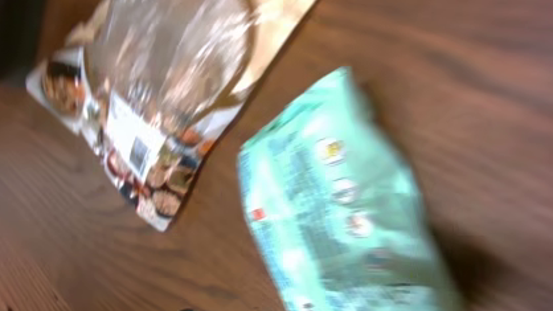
Measured from the camera, the point at 449,8 is 18.4 centimeters away.
Measured from the camera, the point at 150,143 is 24.3 centimeters away.
Measured from the camera, the point at 90,215 is 33.1 centimeters away.
Measured from the camera, the point at 524,306 is 16.6 centimeters away.
Measured from the camera, the point at 320,297 is 17.5 centimeters away.
Measured from the camera, the point at 524,158 is 16.8 centimeters away.
